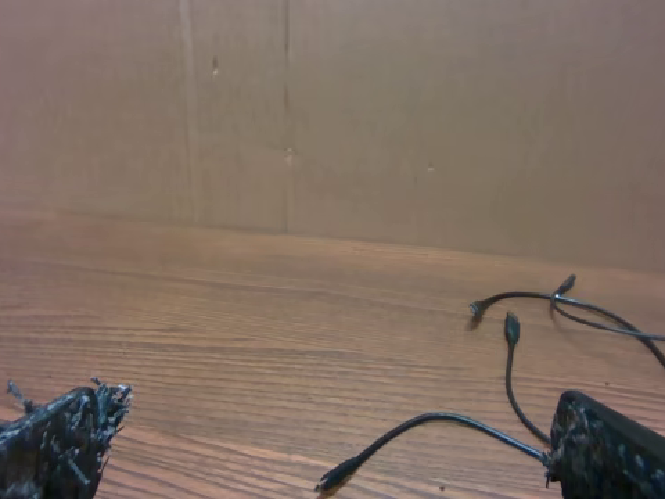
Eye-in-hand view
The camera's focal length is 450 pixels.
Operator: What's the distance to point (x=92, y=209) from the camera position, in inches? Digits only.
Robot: 28
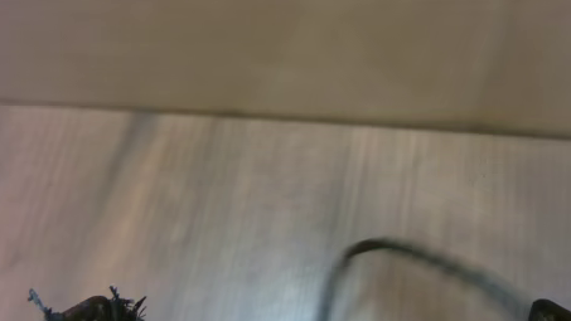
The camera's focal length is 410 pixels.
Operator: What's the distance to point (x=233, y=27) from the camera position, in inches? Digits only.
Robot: 7
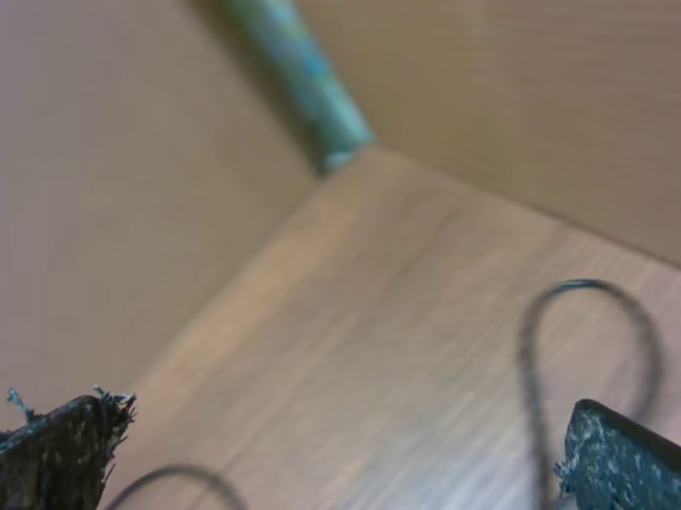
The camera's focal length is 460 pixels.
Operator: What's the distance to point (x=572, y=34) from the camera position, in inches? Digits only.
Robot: 8
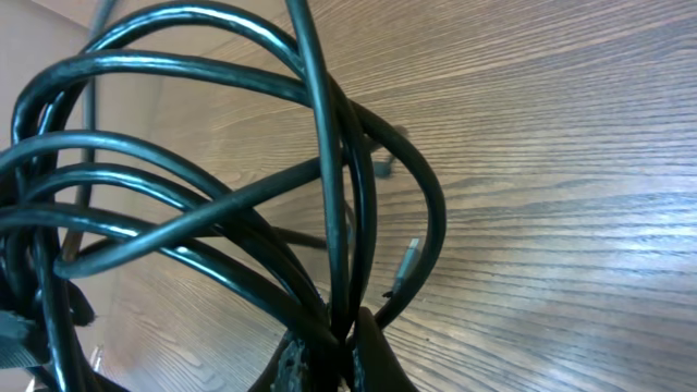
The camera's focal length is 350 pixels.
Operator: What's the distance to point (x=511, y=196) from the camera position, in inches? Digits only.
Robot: 11
